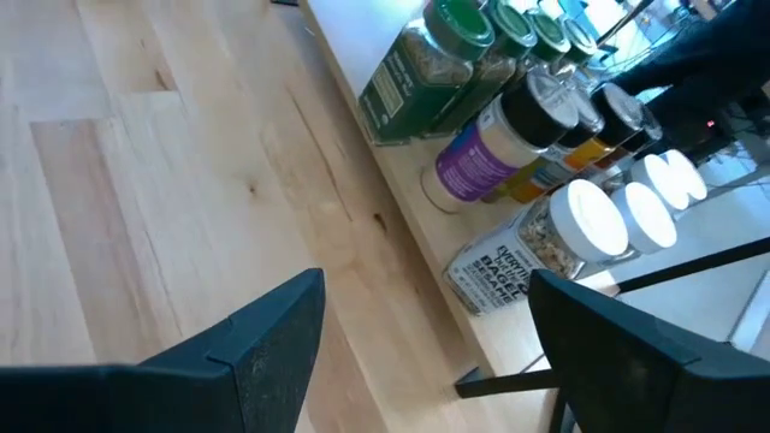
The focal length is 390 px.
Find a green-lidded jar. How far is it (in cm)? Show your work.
Position in the image: (424, 72)
Edge pixels: (392, 46), (452, 97)
Apparent size = sqrt((452 - 392)**2 + (97 - 46)**2) = 79 px
True size ~ 5.2 cm
Distance = focal length * true size / apparent size = 390 * 5.2 / 79 = 25.7 cm
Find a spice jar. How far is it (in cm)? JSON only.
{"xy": [566, 233], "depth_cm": 20.1}
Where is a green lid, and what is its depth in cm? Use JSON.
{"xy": [458, 24], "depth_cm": 22.6}
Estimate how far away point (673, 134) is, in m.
2.60
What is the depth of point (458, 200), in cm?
29.2
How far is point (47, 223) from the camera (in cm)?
21.2
